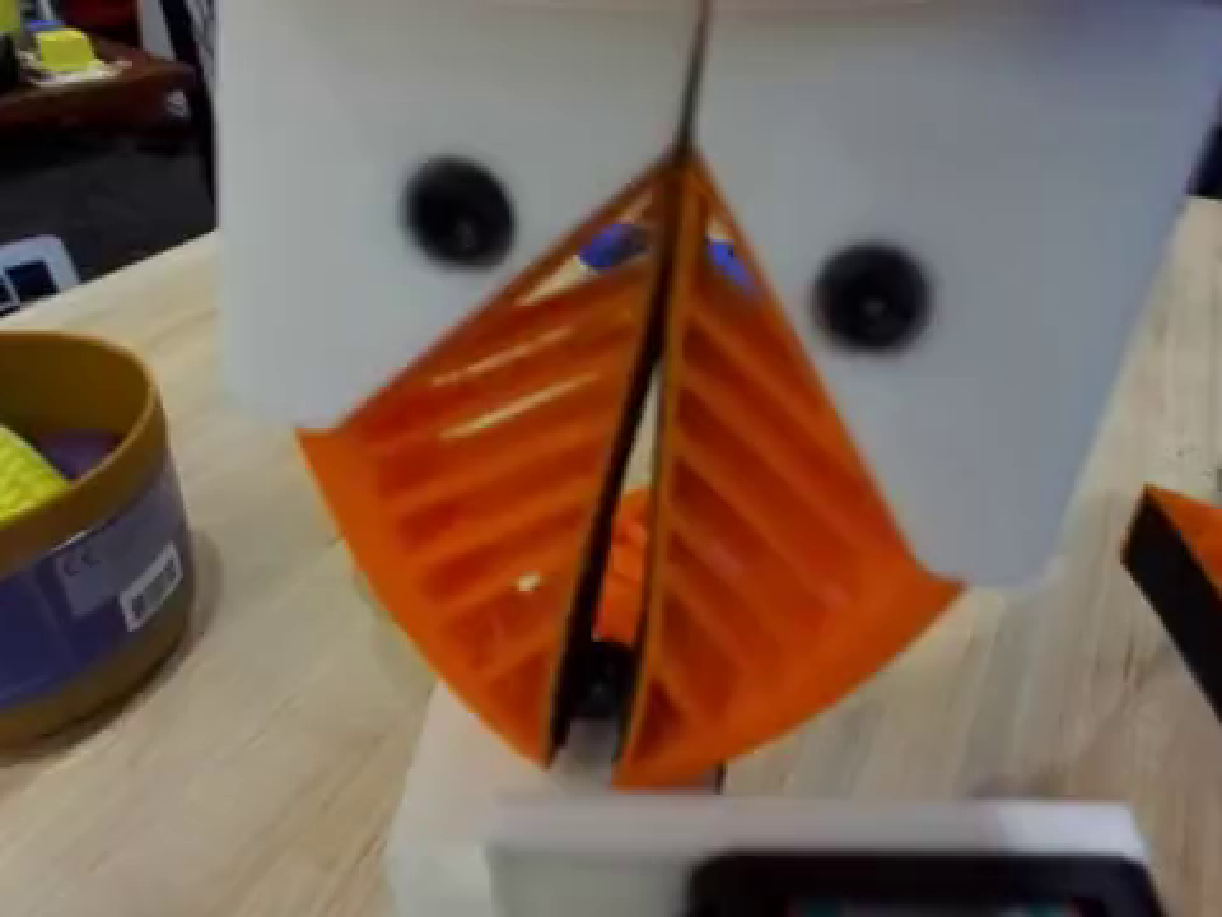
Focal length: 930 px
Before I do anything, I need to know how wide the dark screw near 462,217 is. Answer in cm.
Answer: Roughly 1.2 centimeters
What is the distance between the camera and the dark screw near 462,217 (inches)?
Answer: Roughly 4.0 inches
